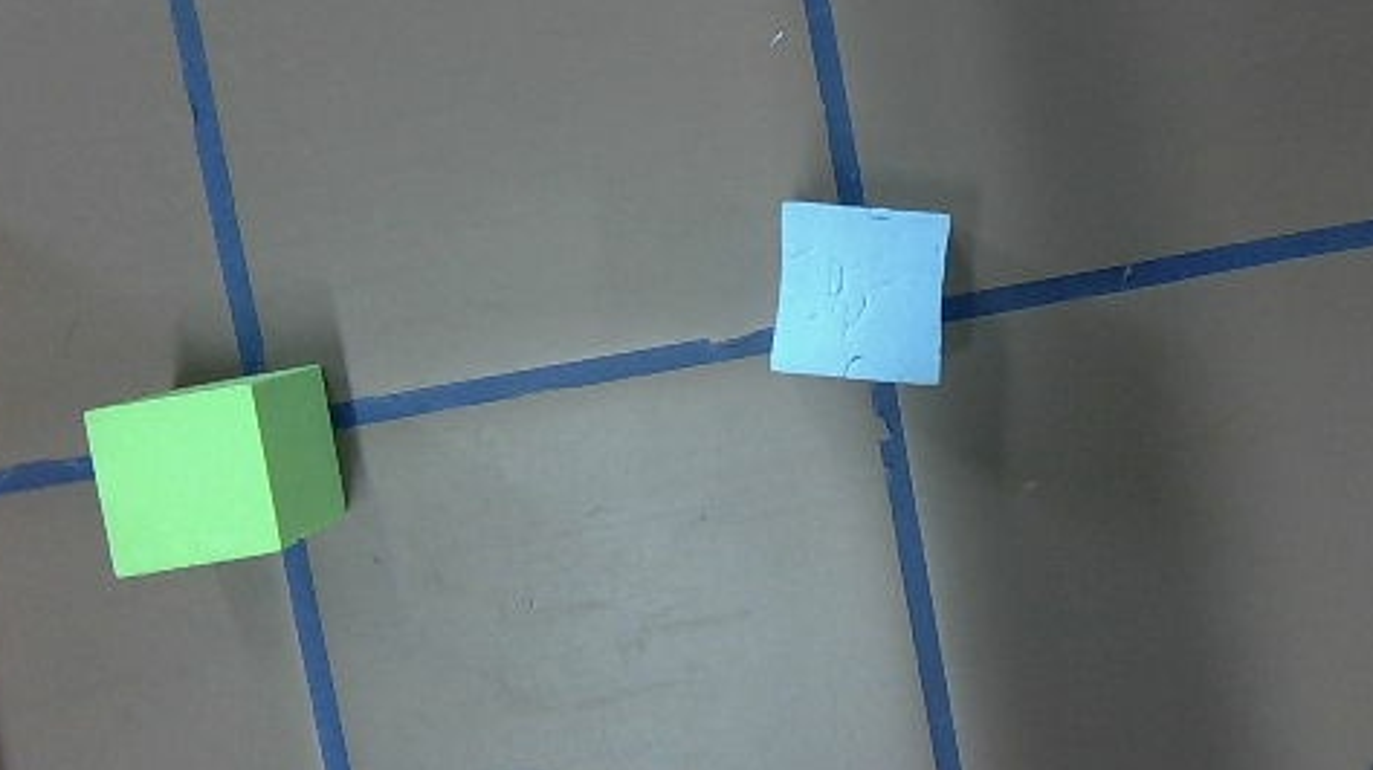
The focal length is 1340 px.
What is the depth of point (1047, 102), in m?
0.519
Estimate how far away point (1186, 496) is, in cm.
52.7
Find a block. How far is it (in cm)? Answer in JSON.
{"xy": [215, 473], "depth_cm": 47.0}
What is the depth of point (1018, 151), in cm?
52.0
